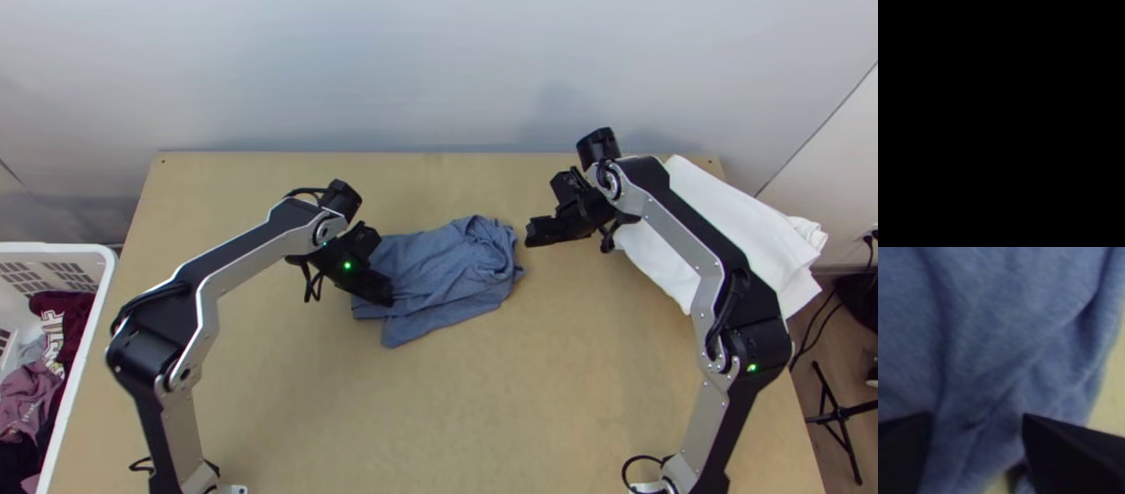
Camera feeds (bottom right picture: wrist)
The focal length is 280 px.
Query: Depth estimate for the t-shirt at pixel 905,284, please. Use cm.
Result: 9.5
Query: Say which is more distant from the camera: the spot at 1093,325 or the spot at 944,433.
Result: spot at 1093,325
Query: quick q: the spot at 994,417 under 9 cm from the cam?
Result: no
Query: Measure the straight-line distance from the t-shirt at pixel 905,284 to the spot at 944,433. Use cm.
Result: 6.1
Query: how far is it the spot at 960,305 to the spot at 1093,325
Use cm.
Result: 7.9
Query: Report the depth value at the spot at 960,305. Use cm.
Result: 10.6
